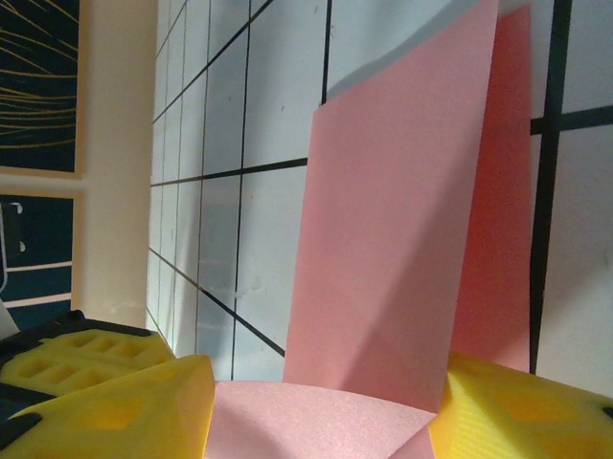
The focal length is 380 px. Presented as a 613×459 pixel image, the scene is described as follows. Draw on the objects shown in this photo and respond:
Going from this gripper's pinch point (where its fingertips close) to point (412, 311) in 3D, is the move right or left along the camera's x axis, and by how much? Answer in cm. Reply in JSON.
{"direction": "right", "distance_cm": 2.8}

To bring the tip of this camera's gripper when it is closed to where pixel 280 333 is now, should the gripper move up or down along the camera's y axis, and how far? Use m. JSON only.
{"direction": "down", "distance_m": 0.020}

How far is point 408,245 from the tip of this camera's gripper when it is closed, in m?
0.05

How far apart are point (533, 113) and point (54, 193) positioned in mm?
688

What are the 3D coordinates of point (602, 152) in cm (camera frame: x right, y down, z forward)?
(6.2, -1.7, 7.8)

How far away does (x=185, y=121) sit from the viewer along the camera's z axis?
0.41 m

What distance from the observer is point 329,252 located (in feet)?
0.51

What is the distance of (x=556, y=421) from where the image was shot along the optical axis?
6.0cm

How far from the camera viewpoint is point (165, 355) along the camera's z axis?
0.14 m

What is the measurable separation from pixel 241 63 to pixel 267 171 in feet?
0.31

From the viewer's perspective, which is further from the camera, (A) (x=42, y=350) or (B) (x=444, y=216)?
(A) (x=42, y=350)

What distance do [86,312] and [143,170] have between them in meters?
0.26

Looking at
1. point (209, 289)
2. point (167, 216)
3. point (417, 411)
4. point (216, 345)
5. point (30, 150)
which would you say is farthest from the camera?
point (30, 150)

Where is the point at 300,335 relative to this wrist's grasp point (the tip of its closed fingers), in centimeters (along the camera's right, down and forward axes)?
(-0.5, 1.2, 7.8)

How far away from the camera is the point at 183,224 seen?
40.7 centimetres

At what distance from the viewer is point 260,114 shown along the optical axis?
0.764 feet

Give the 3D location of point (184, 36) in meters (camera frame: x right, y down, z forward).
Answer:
(-0.138, -0.223, 0.424)

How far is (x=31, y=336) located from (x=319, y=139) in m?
0.14

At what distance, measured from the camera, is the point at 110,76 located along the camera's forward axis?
2.051 ft

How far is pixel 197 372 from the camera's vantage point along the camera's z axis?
3.27 inches

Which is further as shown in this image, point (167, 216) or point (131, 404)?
point (167, 216)

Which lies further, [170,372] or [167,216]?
[167,216]

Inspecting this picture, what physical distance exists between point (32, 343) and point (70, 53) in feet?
2.06

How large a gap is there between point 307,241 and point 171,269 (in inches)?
12.73

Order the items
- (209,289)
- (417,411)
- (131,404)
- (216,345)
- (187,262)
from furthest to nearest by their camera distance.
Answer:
(187,262) → (209,289) → (216,345) → (417,411) → (131,404)

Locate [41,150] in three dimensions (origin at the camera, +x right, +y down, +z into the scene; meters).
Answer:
(-0.417, -0.131, 0.591)

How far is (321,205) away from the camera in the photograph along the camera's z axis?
0.17m
